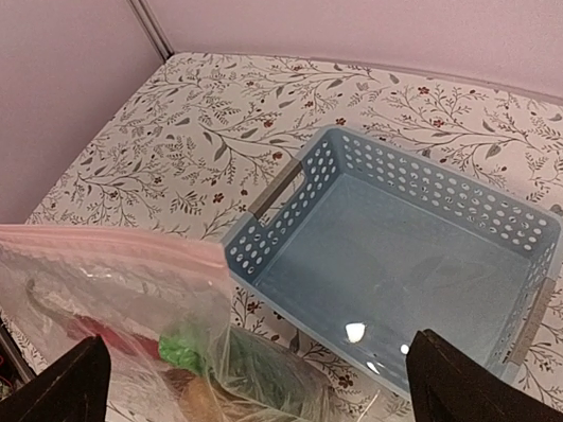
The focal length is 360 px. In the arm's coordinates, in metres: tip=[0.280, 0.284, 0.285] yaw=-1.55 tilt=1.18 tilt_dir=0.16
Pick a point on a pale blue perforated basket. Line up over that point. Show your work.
Pale blue perforated basket: pixel (390, 243)
Where the gripper would land: (350, 405)
Gap right in the image ≈ 0.069 m
Gap up in the image ≈ 0.169 m
Image right, in the arm's axes = (cos(yaw), sin(yaw)) = (cos(-1.55), sin(-1.55)) = (0.021, -1.000)
Image up, in the arm's axes = (-sin(yaw), cos(yaw)) = (1.000, 0.021)
Move = gap right × image right + gap up × image up = 0.069 × (0.021, -1.000) + 0.169 × (1.000, 0.021) = (0.170, -0.065) m
Target = tip + move = (0.280, 0.284) + (0.170, -0.065) = (0.450, 0.219) m
Length of the move = √(0.170² + (-0.065)²) = 0.182 m
Lined up already (within 0.02 m)? 0.182 ≥ 0.02, so no
